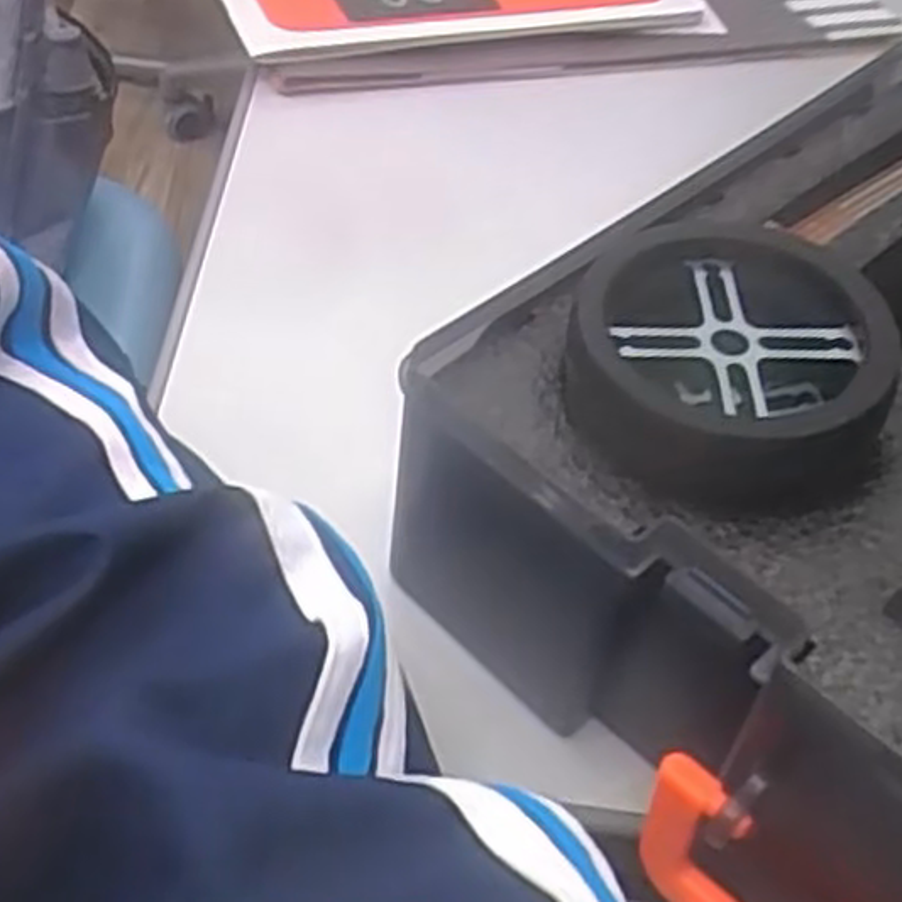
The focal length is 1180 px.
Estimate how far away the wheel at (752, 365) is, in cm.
25.0
